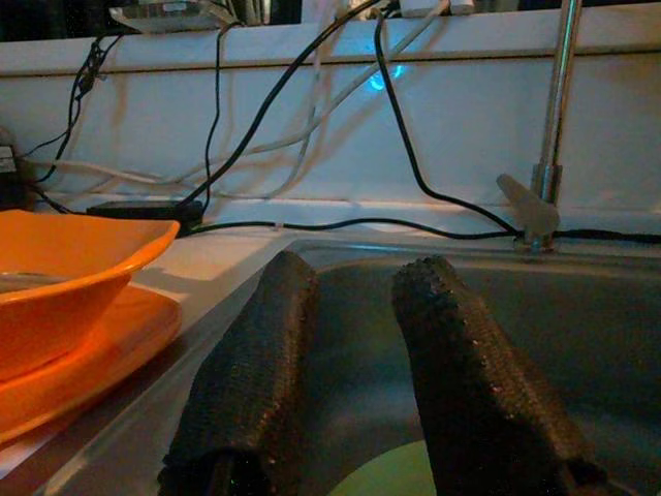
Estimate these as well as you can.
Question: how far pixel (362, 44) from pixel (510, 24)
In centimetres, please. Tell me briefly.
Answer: Approximately 15.1 cm.

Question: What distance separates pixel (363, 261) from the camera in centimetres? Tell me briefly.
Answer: About 42.2 cm.

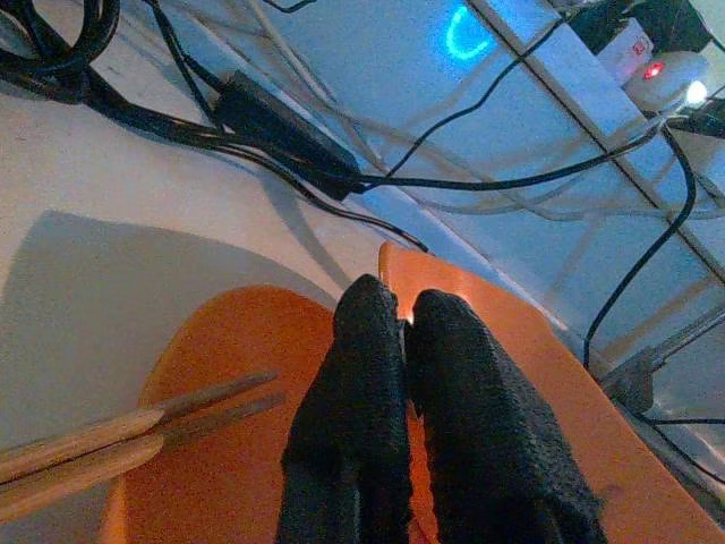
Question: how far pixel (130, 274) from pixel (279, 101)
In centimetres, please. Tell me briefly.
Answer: Approximately 27.3 cm.

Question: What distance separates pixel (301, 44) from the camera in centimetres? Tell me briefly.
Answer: About 40.5 cm.

